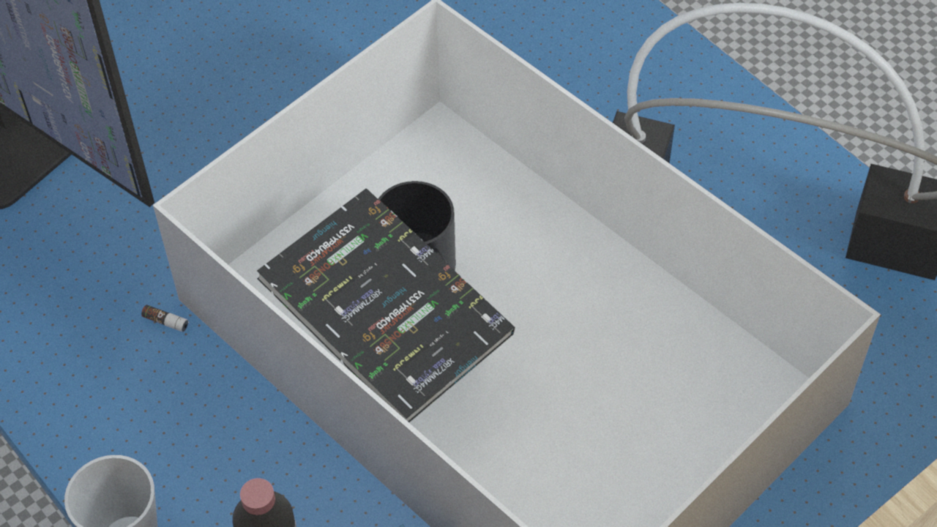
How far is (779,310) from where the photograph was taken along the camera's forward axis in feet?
5.542

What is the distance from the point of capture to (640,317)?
1.774 m

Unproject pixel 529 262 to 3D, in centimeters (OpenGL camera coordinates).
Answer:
(6.7, 0.1, -181.7)

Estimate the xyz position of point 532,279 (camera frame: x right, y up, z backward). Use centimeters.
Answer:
(7.0, -1.7, -180.4)

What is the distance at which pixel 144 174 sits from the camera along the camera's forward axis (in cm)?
173.3

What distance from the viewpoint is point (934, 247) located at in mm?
1754

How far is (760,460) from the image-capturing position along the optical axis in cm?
156.5

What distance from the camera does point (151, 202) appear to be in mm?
1771

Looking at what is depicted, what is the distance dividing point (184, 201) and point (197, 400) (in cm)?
20.9

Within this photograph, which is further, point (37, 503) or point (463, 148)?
point (37, 503)

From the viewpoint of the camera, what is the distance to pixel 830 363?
1.542 metres

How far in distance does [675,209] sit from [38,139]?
746mm

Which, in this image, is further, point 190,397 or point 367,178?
point 367,178

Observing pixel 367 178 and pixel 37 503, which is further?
pixel 37 503

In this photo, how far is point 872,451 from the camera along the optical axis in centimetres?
168.0

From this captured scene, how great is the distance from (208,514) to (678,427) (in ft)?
1.585

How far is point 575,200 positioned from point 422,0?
0.366 meters
